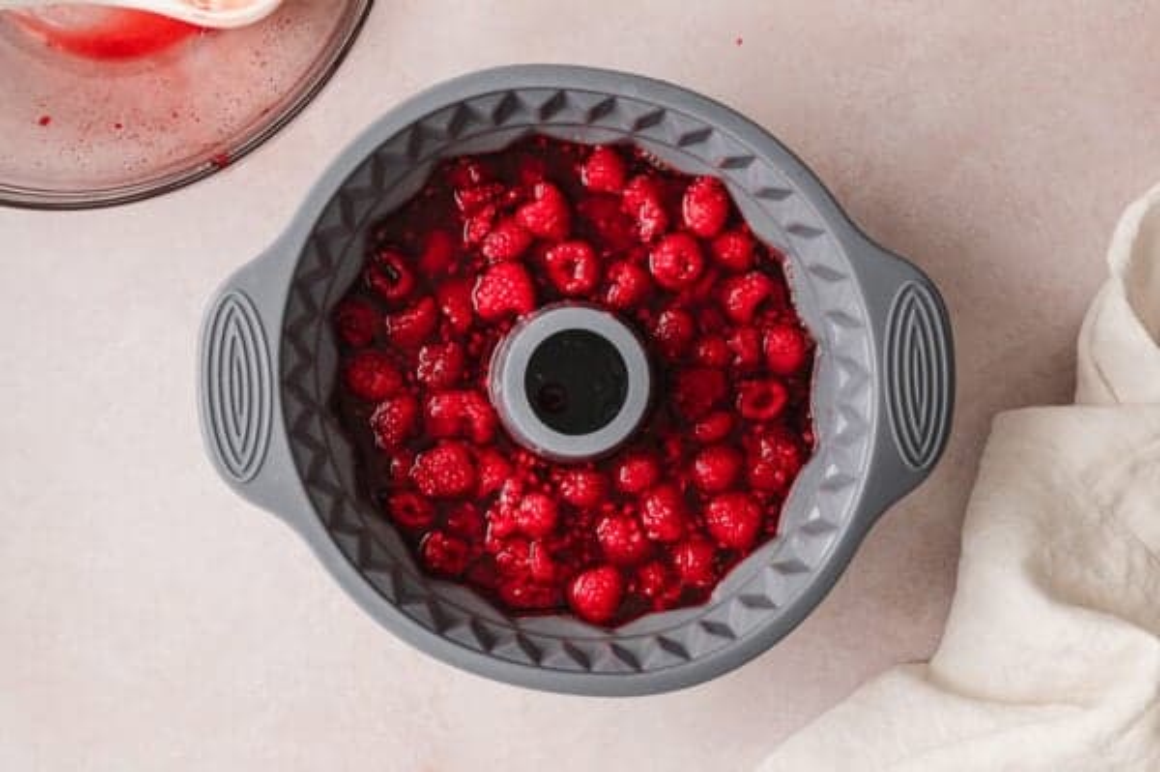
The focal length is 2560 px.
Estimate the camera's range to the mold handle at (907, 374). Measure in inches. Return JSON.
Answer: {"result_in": 37.5}
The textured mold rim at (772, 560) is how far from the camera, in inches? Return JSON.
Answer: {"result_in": 38.4}
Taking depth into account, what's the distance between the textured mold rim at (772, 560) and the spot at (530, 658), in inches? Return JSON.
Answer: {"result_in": 3.9}
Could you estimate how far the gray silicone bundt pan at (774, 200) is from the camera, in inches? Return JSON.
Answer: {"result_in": 38.1}
